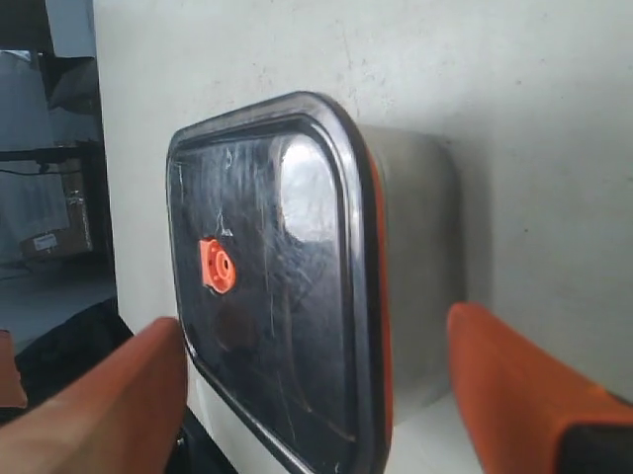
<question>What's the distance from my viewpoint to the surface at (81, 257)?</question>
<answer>2.034 meters</answer>
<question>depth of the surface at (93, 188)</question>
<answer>1.918 meters</answer>
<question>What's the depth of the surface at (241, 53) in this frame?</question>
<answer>0.392 meters</answer>
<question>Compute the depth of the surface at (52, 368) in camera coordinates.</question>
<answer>1.317 meters</answer>
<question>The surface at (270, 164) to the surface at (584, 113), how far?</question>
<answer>0.118 meters</answer>
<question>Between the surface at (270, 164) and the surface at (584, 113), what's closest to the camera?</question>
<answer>the surface at (584, 113)</answer>
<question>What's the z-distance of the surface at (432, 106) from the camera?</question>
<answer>0.223 meters</answer>
